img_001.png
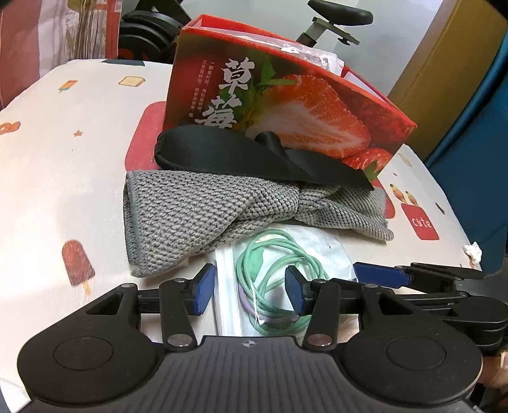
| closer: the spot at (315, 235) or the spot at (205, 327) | spot at (205, 327) |
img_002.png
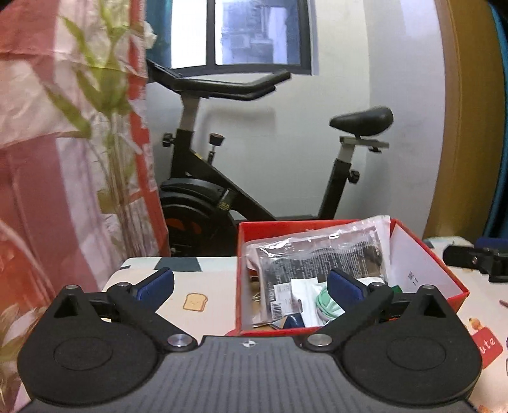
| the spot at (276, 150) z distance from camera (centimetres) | 106.8 |
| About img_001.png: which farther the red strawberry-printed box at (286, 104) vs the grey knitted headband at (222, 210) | red strawberry-printed box |
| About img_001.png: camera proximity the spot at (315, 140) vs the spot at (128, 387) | spot at (128, 387) |
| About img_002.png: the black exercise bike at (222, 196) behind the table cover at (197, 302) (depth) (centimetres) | 44.5 |
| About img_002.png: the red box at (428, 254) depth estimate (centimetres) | 29.8 |
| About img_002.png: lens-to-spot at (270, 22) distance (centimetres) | 93.3 |
